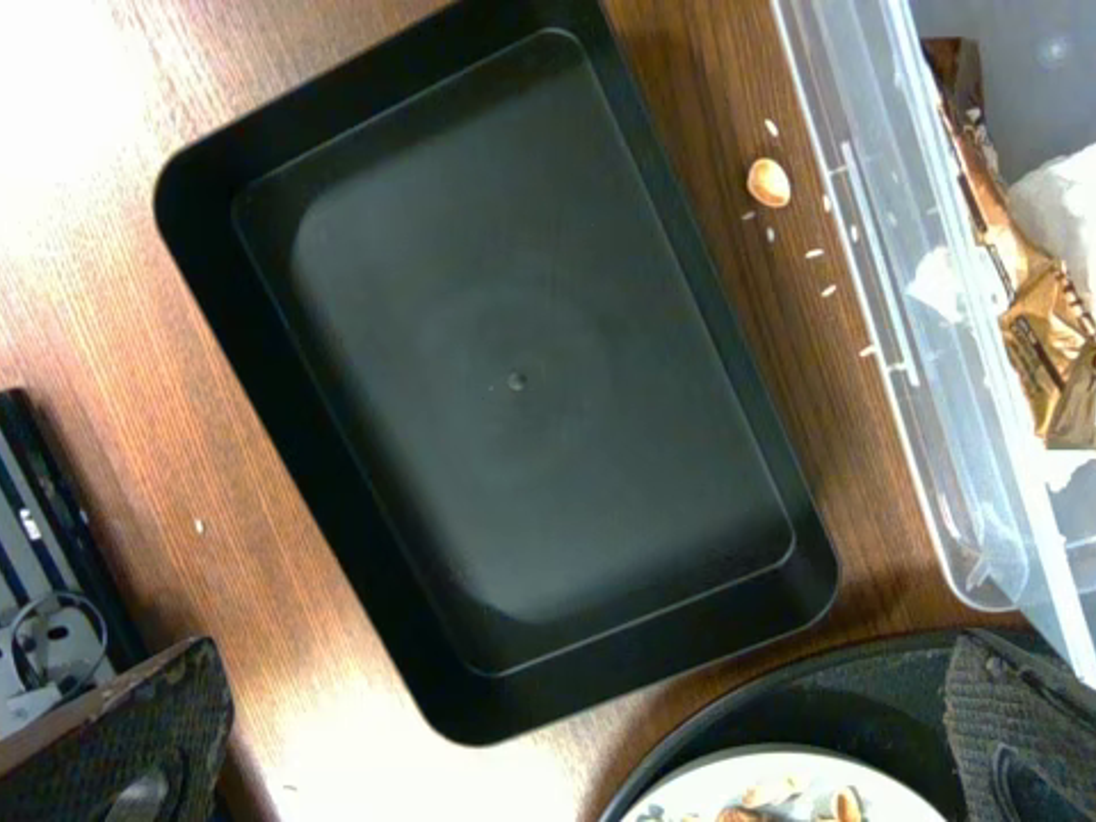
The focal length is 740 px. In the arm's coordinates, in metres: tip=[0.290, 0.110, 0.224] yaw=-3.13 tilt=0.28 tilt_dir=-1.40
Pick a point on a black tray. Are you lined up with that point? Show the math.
Black tray: pixel (432, 231)
Going straight down, the gripper lands at: (615, 395)
Offset right in the image ≈ -0.079 m
Offset up in the image ≈ 0.069 m
Image right, in the arm's axes = (cos(yaw), sin(yaw)) = (cos(-3.13), sin(-3.13)) = (-1.000, -0.012)
Image up, in the arm's axes = (-sin(yaw), cos(yaw)) = (0.012, -1.000)
Move = offset right × image right + offset up × image up = -0.079 × (-1.000, -0.012) + 0.069 × (0.012, -1.000) = (0.080, -0.068) m
New position = tip + move = (0.290, 0.110) + (0.080, -0.068) = (0.370, 0.042) m
Length of the move = √(0.080² + (-0.068)²) = 0.105 m
Lined up (within 0.02 m)? 0.105 ≥ 0.02, so no
